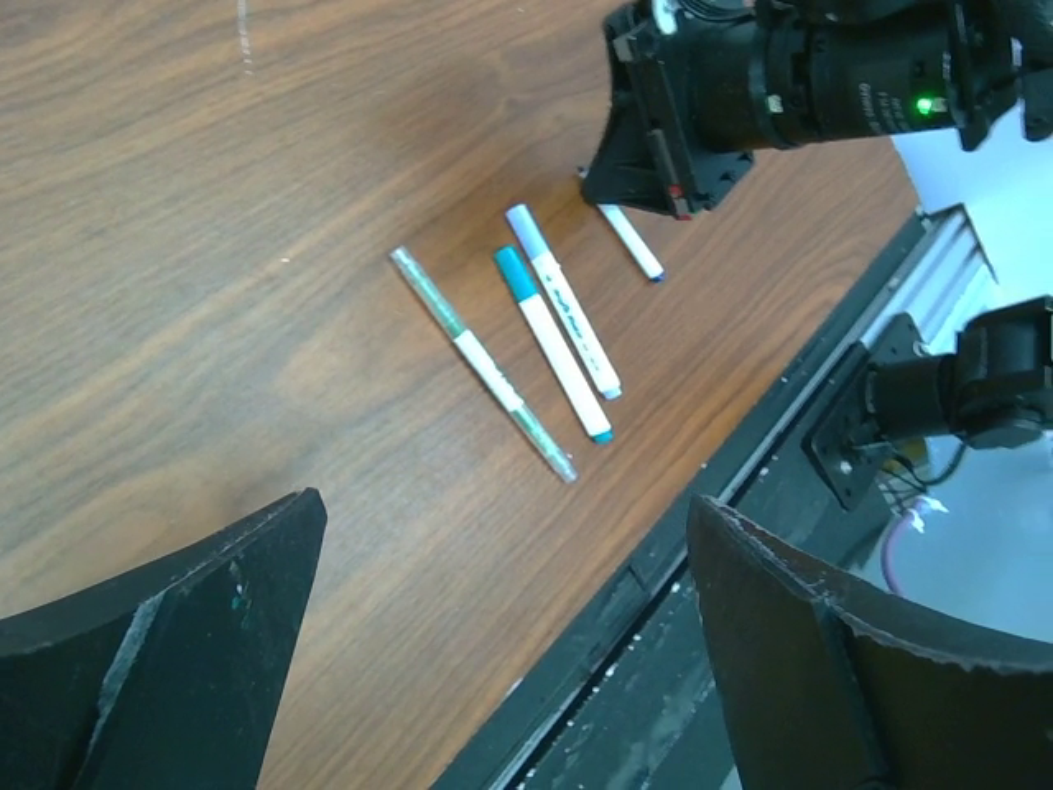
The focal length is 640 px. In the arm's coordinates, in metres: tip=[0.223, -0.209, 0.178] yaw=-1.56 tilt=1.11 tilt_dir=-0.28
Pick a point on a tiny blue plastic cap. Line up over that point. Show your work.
Tiny blue plastic cap: pixel (517, 275)
Going straight down, the gripper lands at: (326, 513)
Error right in the image ≈ 0.091 m
Error up in the image ≈ 0.129 m
Image right, in the arm's axes = (cos(yaw), sin(yaw)) = (cos(-1.56), sin(-1.56)) = (0.011, -1.000)
Image up, in the arm's axes = (-sin(yaw), cos(yaw)) = (1.000, 0.011)
Move = error right × image right + error up × image up = 0.091 × (0.011, -1.000) + 0.129 × (1.000, 0.011) = (0.130, -0.090) m
New position = tip + move = (0.223, -0.209) + (0.130, -0.090) = (0.353, -0.299) m
Distance to move = √(0.130² + (-0.090)²) = 0.158 m
Lined up before the move (within 0.02 m)? 0.158 ≥ 0.02, so no
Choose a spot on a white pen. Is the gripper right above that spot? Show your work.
White pen: pixel (571, 316)
Going straight down, the gripper lands at: (326, 513)
Error right in the image ≈ 0.128 m
Error up in the image ≈ 0.113 m
Image right, in the arm's axes = (cos(yaw), sin(yaw)) = (cos(-1.56), sin(-1.56)) = (0.011, -1.000)
Image up, in the arm's axes = (-sin(yaw), cos(yaw)) = (1.000, 0.011)
Move = error right × image right + error up × image up = 0.128 × (0.011, -1.000) + 0.113 × (1.000, 0.011) = (0.114, -0.127) m
New position = tip + move = (0.223, -0.209) + (0.114, -0.127) = (0.337, -0.336) m
Distance to move = √(0.114² + (-0.127)²) = 0.171 m
Lined up (within 0.02 m)? 0.171 ≥ 0.02, so no
